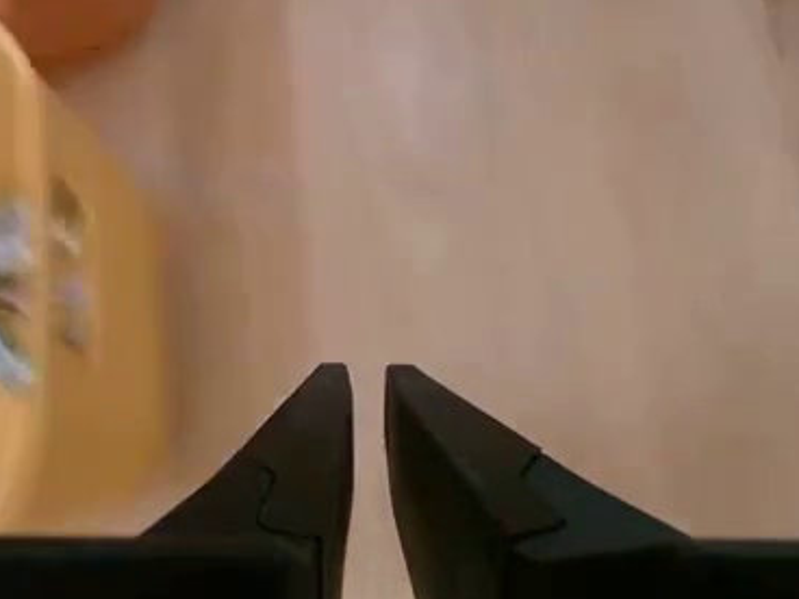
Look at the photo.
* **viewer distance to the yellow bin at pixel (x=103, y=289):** 200 millimeters
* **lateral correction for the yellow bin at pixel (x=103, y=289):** Left
